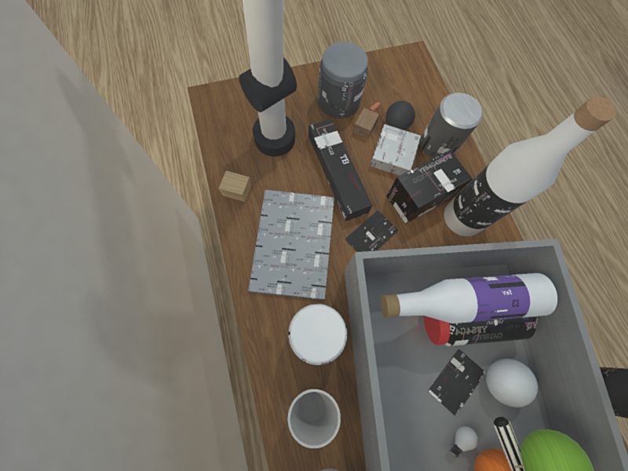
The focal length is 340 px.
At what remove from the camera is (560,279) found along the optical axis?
18.85 inches

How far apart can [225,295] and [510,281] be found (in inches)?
38.27

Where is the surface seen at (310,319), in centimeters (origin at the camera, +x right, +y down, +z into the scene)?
(-0.5, 11.2, 45.1)

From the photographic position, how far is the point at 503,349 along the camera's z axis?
55.1 centimetres

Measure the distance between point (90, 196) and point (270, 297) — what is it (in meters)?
0.324

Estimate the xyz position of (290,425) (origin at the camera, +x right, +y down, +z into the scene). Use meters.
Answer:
(-0.029, 0.239, 0.422)

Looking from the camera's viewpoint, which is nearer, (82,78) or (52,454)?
(52,454)

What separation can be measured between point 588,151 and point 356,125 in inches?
55.01

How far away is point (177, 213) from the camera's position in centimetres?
102.2

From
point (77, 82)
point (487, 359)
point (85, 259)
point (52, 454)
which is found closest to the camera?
point (52, 454)

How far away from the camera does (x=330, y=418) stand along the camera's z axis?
464 mm

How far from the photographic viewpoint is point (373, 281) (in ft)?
1.898

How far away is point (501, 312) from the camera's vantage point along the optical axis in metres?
0.446

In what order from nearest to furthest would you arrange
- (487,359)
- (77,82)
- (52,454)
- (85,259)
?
(52,454)
(85,259)
(487,359)
(77,82)

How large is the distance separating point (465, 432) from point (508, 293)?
0.217m

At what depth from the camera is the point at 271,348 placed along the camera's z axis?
54.1 cm

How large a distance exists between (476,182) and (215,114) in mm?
504

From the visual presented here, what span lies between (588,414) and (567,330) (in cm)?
10.8

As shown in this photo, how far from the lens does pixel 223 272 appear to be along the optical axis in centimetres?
124.3

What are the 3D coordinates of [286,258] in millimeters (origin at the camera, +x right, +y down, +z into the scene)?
(-48, 40, 579)

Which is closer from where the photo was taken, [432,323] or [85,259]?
[85,259]

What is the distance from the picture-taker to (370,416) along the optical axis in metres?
0.432

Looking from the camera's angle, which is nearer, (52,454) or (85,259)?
(52,454)
